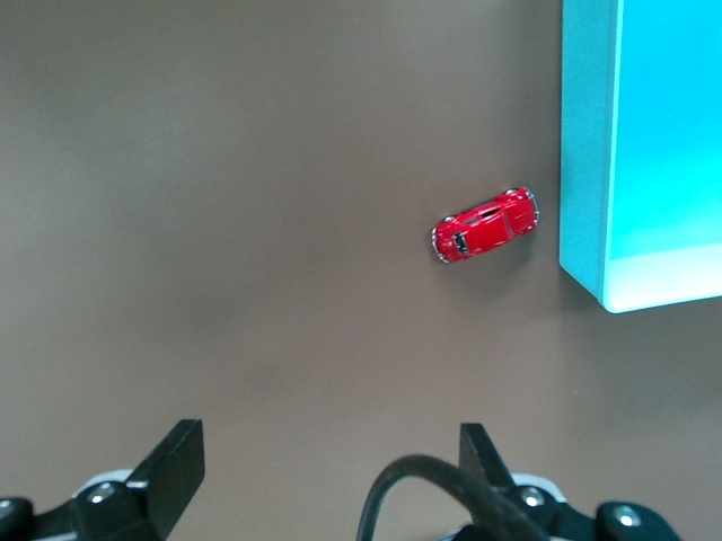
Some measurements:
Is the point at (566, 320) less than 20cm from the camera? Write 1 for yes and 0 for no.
0
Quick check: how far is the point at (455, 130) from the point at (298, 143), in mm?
Around 123mm, point to point.
